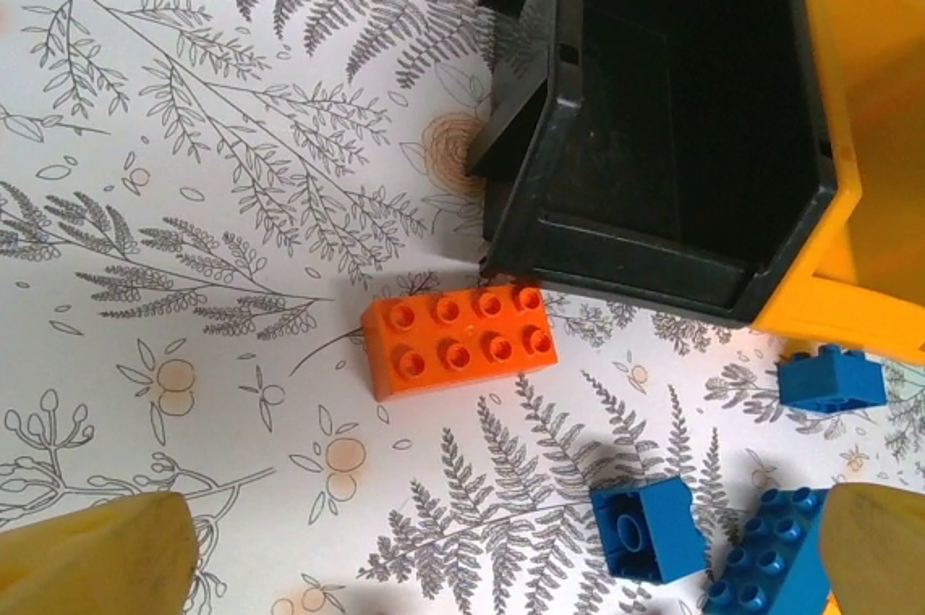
Q: Looking at this frame, should the TCP go left to align with the red-orange lego? Format: JSON
A: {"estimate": true}
Q: How far is the black container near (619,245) displaced sideways from the gripper fingers? Report lengths in mm. Format: JSON Count right as positive.
A: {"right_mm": 42}
Q: Would the gripper still be short of the red-orange lego after advancing 48 mm in the direction it points? Format: JSON
A: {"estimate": true}
Q: What's the camera's distance to the black container? Report lengths in mm. Format: JSON
A: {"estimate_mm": 227}
